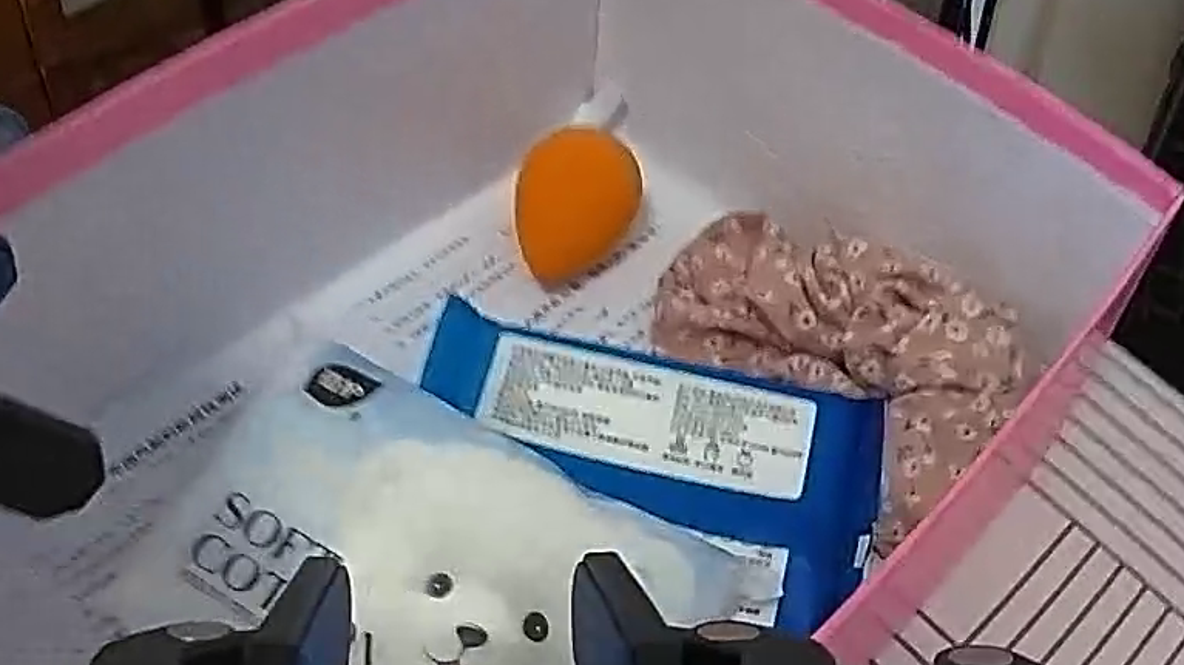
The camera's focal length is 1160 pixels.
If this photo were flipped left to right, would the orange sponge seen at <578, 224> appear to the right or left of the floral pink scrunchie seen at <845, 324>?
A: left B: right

B: right

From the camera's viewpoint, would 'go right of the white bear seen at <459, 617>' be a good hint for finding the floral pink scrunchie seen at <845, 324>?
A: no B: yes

B: yes

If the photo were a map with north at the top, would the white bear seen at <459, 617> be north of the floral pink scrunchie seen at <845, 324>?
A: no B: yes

A: no

